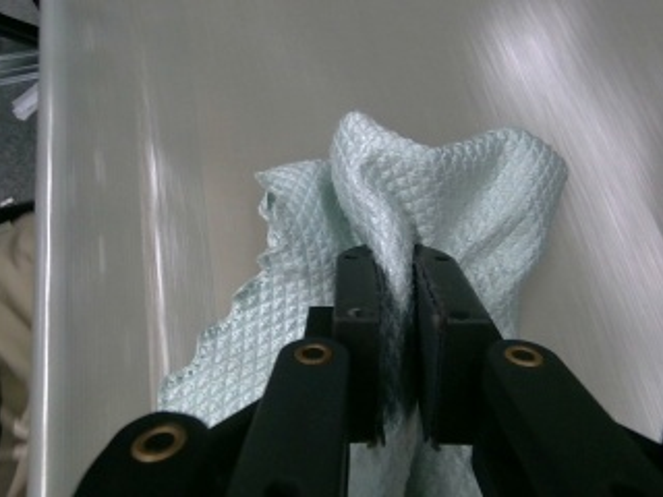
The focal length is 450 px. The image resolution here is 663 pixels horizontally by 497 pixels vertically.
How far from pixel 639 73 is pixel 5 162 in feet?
4.32

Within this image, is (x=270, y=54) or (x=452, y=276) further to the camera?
(x=270, y=54)

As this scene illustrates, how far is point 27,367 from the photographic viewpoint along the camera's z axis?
1.277ft

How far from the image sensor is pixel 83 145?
0.37 m

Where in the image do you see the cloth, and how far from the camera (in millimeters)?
(448,195), 146 millimeters

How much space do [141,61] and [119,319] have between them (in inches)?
8.72

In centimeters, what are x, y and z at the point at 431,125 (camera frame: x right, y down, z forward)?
(7.7, -9.4, 34.1)

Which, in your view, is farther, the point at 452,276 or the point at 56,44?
the point at 56,44

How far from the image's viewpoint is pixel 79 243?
13.42 inches

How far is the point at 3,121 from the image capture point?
1175mm

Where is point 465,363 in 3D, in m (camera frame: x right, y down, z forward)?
(0.023, 0.020, 0.076)

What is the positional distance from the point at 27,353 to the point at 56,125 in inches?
7.65

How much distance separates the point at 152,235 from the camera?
336 millimetres

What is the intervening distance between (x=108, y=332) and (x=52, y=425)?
0.220 feet

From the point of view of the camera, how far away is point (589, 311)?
28.6 centimetres

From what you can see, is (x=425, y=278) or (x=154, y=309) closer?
(x=425, y=278)

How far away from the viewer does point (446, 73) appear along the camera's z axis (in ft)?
1.16

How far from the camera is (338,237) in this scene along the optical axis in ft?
0.51
